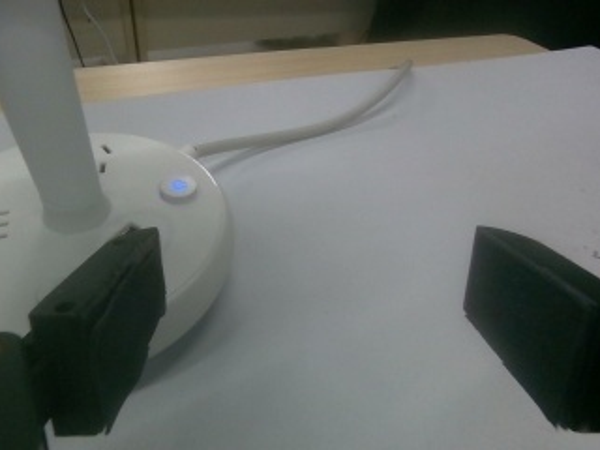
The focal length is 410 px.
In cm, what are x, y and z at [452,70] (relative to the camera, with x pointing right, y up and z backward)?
(14.0, 14.2, -38.0)

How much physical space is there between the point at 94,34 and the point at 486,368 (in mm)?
1351

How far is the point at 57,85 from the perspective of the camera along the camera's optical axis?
0.362 ft

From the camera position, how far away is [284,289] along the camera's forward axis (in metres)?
0.17

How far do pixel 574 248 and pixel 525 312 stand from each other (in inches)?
6.93

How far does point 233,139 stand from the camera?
23.0cm

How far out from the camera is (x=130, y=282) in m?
0.07

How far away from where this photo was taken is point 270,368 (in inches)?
5.85

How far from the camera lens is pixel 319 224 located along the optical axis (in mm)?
207

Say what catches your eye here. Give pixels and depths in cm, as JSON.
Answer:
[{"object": "stem", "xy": [38, 104], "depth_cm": 11.0}, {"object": "small button", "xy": [179, 188], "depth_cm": 16.5}]

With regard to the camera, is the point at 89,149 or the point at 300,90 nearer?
the point at 89,149

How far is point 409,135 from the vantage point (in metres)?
0.28

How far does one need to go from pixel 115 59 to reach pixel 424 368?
4.496 feet

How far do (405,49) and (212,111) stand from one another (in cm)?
28.0

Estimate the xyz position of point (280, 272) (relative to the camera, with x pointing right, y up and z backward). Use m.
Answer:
(-0.009, -0.021, -0.181)

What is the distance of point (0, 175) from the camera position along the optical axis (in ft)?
0.51

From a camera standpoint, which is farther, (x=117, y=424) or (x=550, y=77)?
(x=550, y=77)
